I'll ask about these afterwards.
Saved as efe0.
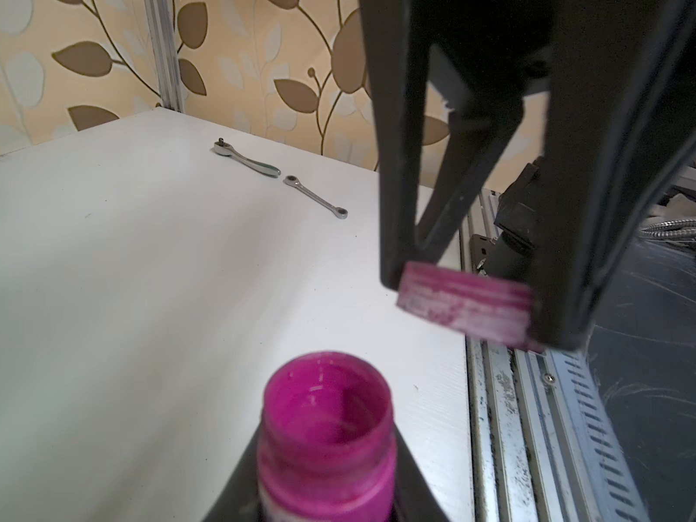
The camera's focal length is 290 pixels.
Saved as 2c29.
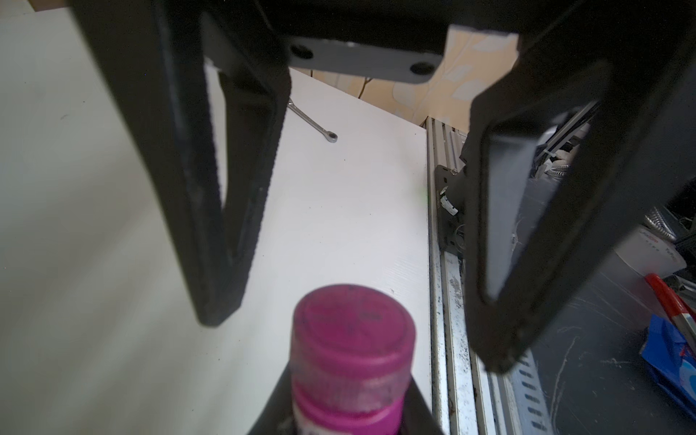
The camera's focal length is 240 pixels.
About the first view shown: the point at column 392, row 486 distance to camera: 63 millimetres
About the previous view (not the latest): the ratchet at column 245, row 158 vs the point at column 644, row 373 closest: The point at column 644, row 373
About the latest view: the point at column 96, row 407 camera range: 160 millimetres
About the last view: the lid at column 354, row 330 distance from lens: 60 millimetres
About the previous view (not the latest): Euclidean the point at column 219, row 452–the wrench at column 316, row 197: 357 millimetres
